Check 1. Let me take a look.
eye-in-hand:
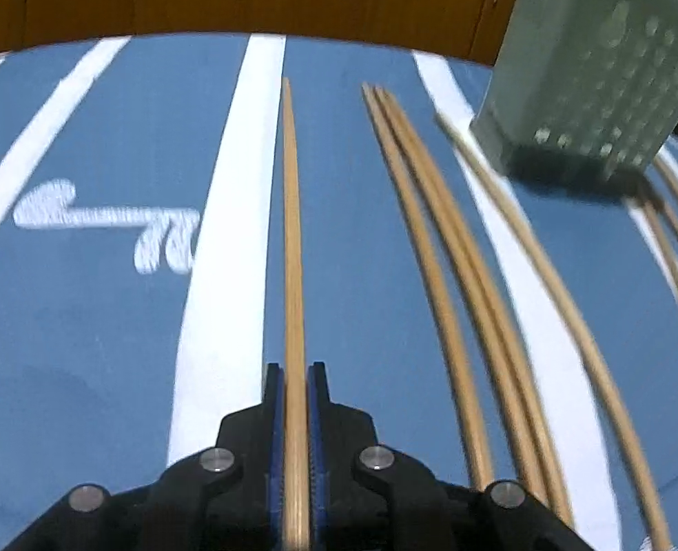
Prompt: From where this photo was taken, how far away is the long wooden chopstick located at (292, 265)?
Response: around 154 millimetres

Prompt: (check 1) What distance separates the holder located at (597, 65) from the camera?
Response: around 166 millimetres

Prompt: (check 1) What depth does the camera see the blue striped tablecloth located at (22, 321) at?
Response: around 125 millimetres

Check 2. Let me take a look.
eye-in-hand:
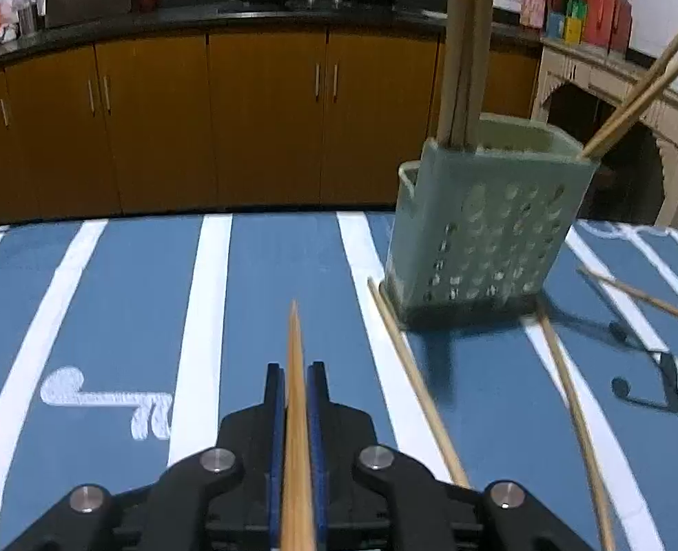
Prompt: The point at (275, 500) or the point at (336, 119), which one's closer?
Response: the point at (275, 500)

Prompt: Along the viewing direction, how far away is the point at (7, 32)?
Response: around 1221 millimetres

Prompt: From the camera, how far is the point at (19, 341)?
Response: around 250 millimetres

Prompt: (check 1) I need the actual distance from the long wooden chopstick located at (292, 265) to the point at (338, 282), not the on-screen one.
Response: around 19 millimetres

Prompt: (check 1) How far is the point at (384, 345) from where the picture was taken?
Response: around 147 millimetres

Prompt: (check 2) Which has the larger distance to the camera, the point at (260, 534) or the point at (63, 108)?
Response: the point at (63, 108)

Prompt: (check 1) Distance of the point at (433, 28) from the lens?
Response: around 1197 millimetres

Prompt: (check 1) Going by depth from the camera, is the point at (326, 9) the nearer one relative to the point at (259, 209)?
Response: no

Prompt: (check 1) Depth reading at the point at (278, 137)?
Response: around 212 millimetres

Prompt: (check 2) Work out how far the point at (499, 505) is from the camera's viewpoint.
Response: around 66 millimetres

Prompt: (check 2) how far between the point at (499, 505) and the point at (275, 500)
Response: around 42 millimetres

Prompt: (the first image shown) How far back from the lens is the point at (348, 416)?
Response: around 91 millimetres

